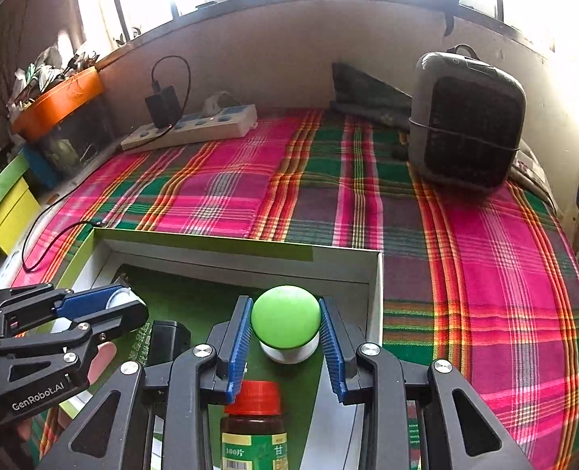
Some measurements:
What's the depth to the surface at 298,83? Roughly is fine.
The estimated depth of the surface at 298,83 from the camera is 35 centimetres.

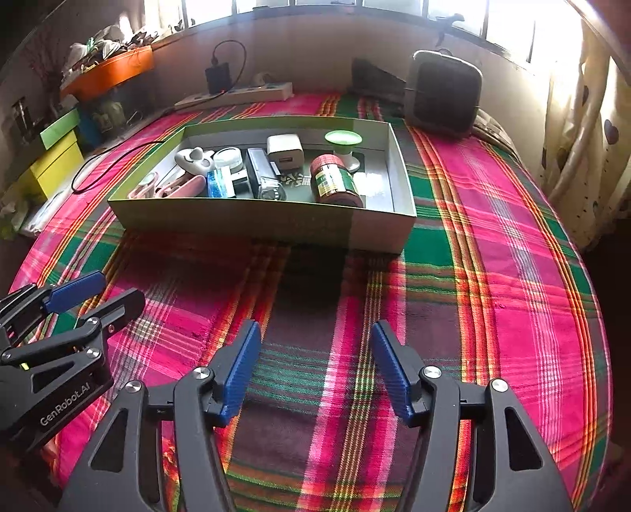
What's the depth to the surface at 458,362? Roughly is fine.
The estimated depth of the surface at 458,362 from the camera is 11 centimetres.

